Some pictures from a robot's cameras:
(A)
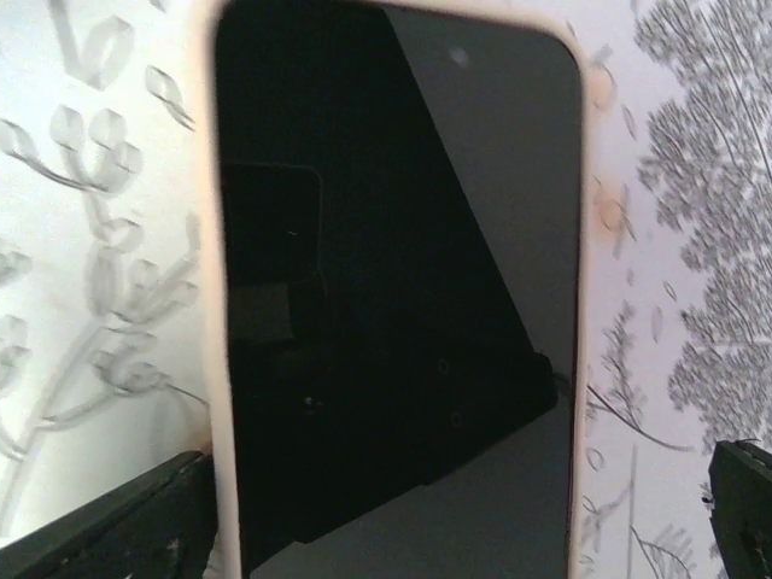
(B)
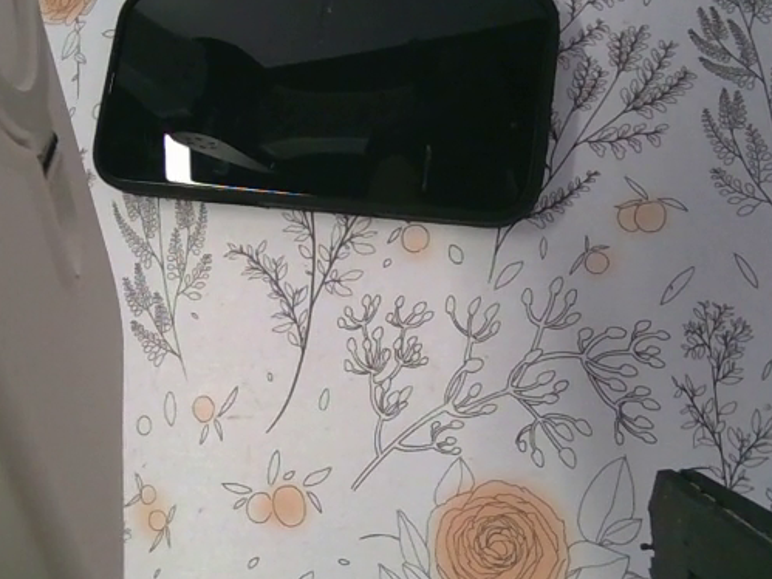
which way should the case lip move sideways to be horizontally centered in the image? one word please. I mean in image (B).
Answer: left
